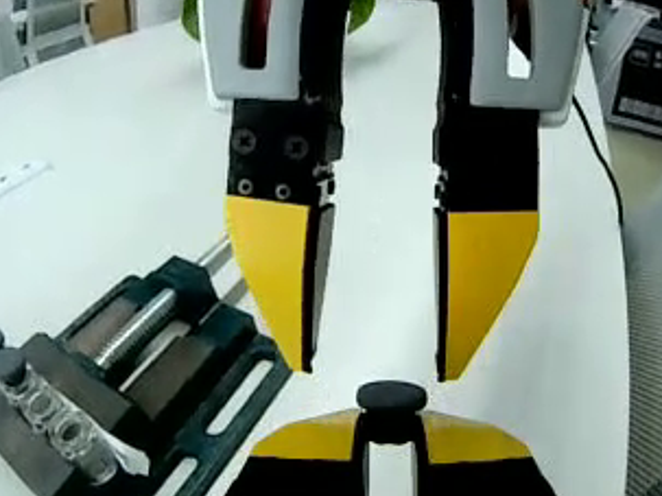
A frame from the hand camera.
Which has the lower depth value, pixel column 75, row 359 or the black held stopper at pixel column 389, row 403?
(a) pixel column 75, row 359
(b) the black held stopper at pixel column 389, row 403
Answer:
(b)
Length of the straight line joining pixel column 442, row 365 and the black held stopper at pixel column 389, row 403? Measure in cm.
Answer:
1.8 centimeters.
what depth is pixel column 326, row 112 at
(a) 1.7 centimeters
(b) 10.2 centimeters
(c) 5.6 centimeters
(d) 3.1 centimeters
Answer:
(b)
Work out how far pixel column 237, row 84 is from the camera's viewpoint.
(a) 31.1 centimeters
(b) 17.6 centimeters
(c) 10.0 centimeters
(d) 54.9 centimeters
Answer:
(c)
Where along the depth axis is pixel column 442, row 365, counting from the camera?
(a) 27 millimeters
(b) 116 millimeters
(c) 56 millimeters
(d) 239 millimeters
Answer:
(b)
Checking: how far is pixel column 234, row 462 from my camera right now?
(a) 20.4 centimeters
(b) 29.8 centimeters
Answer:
(a)
